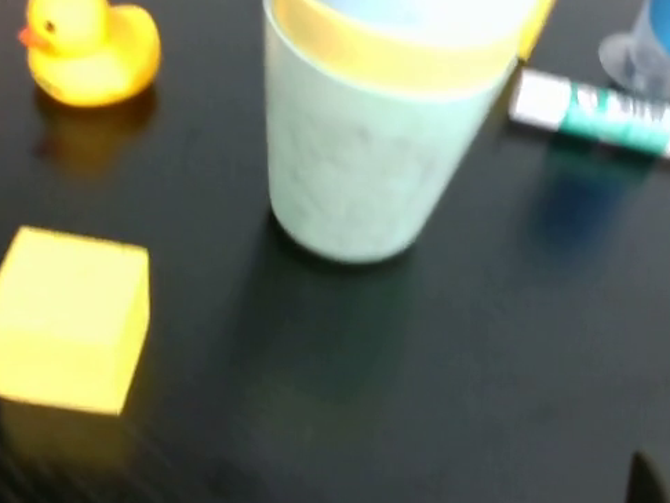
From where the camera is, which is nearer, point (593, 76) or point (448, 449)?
point (448, 449)

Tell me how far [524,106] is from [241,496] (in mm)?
190

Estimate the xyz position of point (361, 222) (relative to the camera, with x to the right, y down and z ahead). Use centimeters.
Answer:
(0.8, -0.8, 24.1)

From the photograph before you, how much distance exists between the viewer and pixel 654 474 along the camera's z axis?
0.10 m

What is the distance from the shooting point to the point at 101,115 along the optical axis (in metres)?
0.29

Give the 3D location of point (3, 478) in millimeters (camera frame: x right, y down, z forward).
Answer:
(-78, 54, 197)

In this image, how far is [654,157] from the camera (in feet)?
1.04

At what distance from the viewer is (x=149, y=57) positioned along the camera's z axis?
0.30 m

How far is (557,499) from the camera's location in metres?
0.21

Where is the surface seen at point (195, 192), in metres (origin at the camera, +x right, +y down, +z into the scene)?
(-0.045, -0.019, 0.270)

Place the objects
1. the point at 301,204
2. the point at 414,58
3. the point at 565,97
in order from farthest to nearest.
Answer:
the point at 565,97 → the point at 301,204 → the point at 414,58

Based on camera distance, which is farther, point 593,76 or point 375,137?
point 593,76

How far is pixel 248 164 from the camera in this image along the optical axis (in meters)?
0.28

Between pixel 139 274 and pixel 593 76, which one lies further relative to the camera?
pixel 593 76

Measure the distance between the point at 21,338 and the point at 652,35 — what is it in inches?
10.47

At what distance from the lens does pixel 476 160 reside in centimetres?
30.4

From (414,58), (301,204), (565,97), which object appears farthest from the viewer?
(565,97)

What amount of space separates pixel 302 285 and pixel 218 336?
0.03m

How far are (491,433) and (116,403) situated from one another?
0.325 feet

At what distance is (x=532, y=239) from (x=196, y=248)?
0.11 m

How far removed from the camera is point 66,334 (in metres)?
0.19

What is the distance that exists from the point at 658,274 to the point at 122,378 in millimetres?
174

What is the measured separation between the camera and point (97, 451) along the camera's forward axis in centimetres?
20.5
